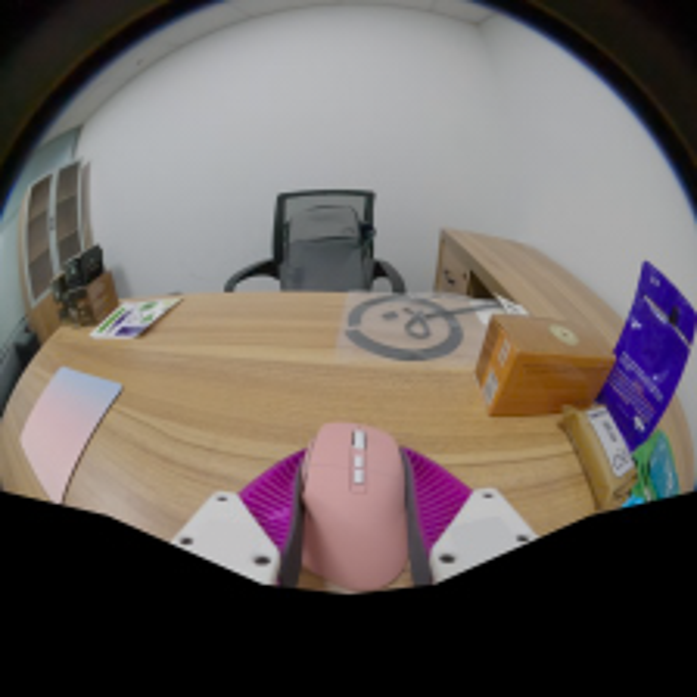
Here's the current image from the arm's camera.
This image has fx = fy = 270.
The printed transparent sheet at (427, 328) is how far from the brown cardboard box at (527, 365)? 17.1 cm
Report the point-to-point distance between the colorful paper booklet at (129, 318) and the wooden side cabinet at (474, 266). 84.0 cm
